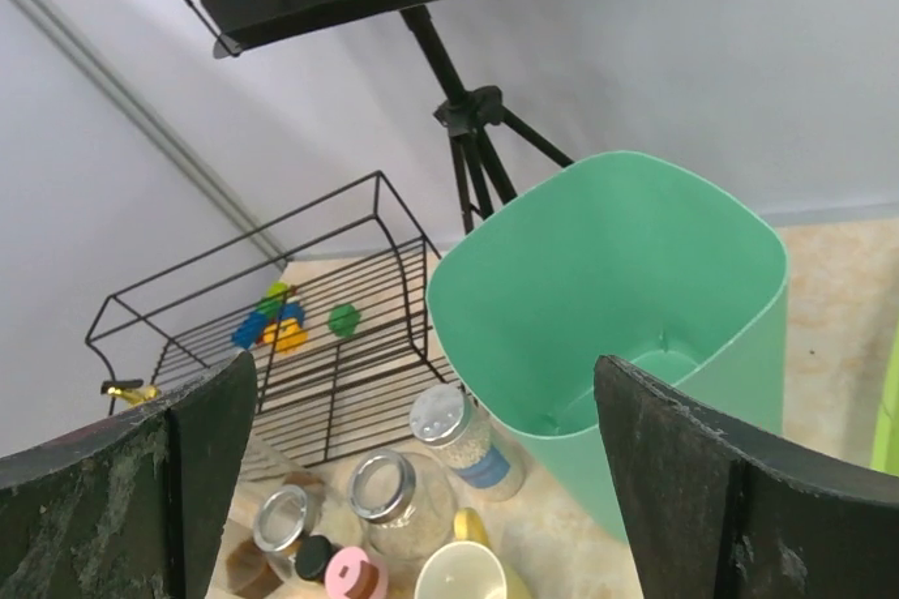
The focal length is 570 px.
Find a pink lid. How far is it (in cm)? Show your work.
Position in the image: (351, 572)
Edges: (325, 572), (386, 572)
Size in the image = 386 - 325 = 61 px
True size ≈ 5.5 cm
Depth = focal length * true size / size in the image = 570 * 5.5 / 61 = 51.4 cm
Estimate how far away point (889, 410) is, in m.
0.404
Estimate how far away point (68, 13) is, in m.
0.788
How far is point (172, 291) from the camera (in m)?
0.935
